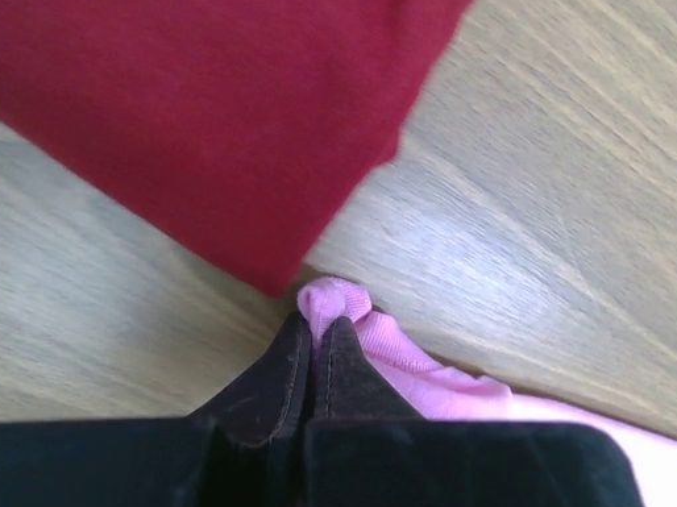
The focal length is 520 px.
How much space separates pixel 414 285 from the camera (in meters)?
0.158

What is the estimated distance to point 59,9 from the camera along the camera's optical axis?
9.9cm

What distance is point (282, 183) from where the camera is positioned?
0.397ft

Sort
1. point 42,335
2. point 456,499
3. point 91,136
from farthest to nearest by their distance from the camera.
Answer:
1. point 42,335
2. point 91,136
3. point 456,499

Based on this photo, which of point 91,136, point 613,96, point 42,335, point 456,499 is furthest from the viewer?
point 613,96

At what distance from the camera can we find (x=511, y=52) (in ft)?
0.488

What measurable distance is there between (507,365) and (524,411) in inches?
0.68

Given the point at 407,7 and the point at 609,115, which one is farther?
the point at 609,115

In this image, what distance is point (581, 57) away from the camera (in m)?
0.154

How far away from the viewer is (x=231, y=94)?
0.110 m

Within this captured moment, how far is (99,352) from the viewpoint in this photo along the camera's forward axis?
0.142 m

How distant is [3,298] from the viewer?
13.4cm

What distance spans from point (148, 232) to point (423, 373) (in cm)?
9.2

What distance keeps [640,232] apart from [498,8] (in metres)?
0.088

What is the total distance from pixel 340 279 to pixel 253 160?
48mm

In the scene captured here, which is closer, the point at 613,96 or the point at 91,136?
the point at 91,136

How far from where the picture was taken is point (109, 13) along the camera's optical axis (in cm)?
10.1

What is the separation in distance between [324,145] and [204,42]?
0.108 ft

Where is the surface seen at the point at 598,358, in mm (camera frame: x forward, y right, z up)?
(180, 92, -37)

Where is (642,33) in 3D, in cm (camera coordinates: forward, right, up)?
(15.6, 9.2, 6.7)

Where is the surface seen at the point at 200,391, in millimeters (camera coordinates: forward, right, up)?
(151, -41, -41)

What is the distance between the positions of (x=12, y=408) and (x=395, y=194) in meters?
0.123

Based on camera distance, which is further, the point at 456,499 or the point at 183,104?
the point at 183,104
